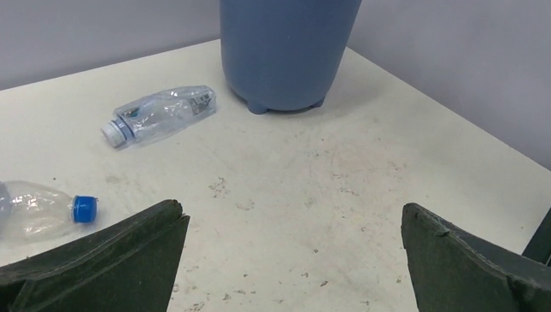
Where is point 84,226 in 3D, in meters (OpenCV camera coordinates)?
(-0.222, 0.083, 0.443)

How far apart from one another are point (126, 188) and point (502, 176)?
606mm

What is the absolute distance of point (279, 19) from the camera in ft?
1.680

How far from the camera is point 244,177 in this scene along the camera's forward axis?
53.6 cm

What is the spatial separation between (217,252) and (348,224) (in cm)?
17.9

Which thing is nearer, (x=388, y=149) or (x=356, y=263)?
(x=356, y=263)

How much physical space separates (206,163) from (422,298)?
1.486 ft

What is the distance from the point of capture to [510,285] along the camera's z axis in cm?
6.7

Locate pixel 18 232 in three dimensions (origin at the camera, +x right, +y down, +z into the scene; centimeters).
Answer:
(-27.5, 8.3, 41.3)

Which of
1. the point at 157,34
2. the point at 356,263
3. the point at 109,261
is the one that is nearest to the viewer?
the point at 109,261

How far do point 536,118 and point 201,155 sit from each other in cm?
63.2

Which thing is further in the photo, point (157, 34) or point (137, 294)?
point (157, 34)

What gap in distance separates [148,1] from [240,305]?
21.50 inches

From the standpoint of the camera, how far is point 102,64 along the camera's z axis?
0.692 metres

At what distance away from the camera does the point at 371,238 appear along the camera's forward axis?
19.06 inches

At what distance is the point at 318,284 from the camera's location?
426mm

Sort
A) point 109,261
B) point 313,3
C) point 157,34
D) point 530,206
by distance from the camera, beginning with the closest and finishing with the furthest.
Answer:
point 109,261
point 313,3
point 530,206
point 157,34

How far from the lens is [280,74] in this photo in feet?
1.898

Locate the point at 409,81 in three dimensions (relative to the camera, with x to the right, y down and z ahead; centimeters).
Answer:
(31.8, -17.5, 85.6)

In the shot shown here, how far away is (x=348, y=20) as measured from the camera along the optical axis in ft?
1.815

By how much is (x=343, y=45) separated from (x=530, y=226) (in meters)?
0.410

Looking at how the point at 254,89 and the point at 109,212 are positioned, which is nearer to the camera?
the point at 109,212

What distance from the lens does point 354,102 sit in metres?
0.720
